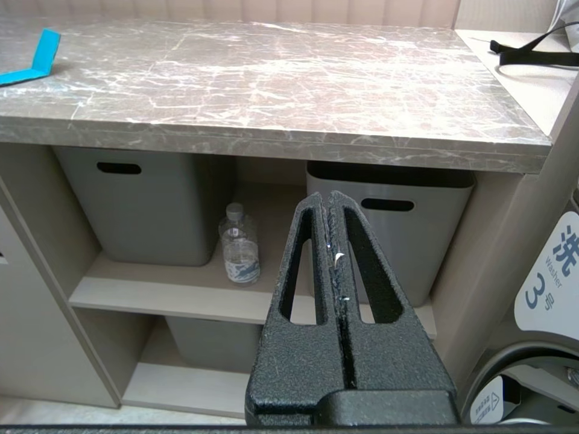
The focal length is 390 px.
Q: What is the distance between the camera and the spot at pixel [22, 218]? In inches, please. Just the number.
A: 24.6
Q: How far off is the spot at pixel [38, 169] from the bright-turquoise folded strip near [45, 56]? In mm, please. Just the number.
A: 198
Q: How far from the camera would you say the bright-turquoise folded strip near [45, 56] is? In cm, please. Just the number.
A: 54.8
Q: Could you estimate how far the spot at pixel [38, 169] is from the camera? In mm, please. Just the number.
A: 651
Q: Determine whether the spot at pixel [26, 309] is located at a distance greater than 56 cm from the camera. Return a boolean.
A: true
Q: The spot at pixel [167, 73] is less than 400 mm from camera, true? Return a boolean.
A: false
